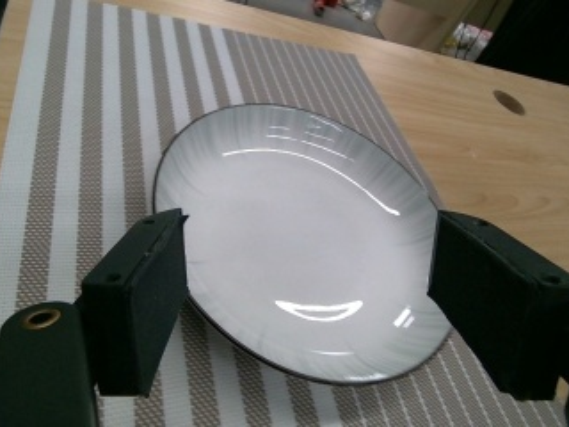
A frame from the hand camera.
1. Does the spot at (143, 365) appear deeper in the image than the spot at (187, 228)? Return a boolean.
false
2. Depth estimate for the spot at (544, 337), please. Report lengths in centimetres. A rough figure will do.
7 centimeters
3. Is the spot at (59, 299) or the spot at (216, 56) the nearer one?
the spot at (59, 299)
